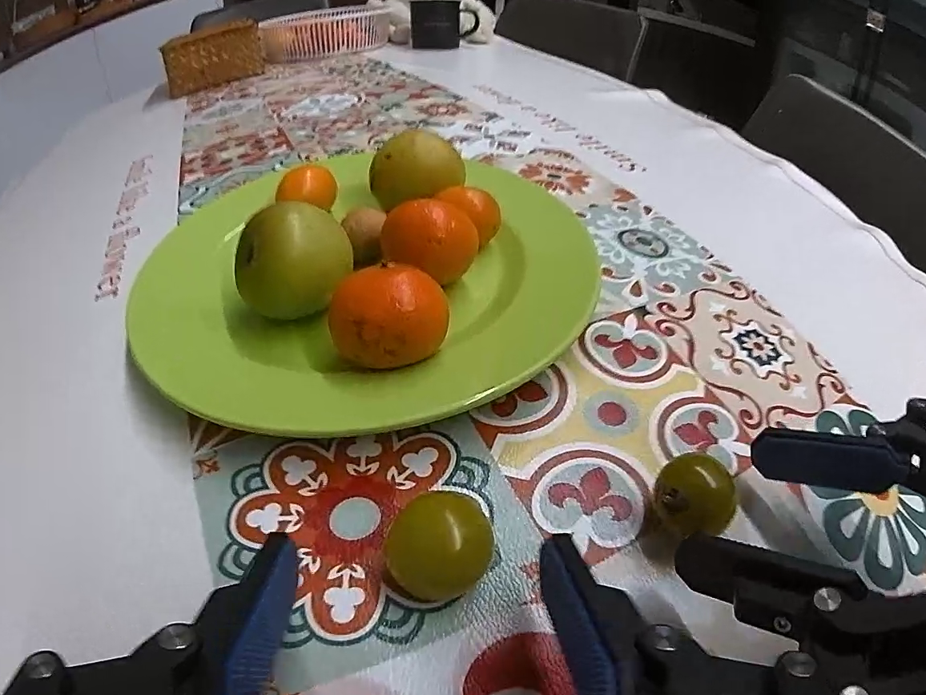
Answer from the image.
To focus on the green tomato near (439, 546) instead of the black mug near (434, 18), should a photographer set the lens nearer or farther? -> nearer
Does a leftward nudge carry the green plate near (239, 369) toward the centre or away from the centre of the image? -> away from the centre
Could the gripper sweep through the whole right half of the photo and hit the wicker box near (221, 54)? -> no
Moving at the same steady speed straight from the camera, which could the gripper reach last, the black mug or the green tomato near (439, 546)? -> the black mug
